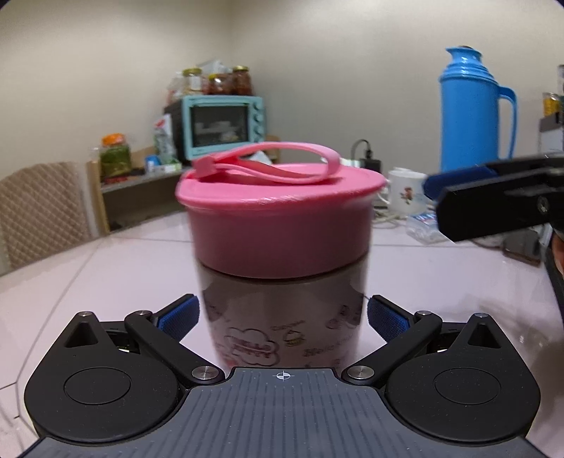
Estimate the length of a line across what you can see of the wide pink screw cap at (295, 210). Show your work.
Real size ~ 6.8 cm
Edge pixels: (186, 210), (372, 210)
Size in the image = 372 - 186 = 186 px
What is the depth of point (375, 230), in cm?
42.6
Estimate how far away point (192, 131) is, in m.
1.031
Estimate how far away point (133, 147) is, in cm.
105.9
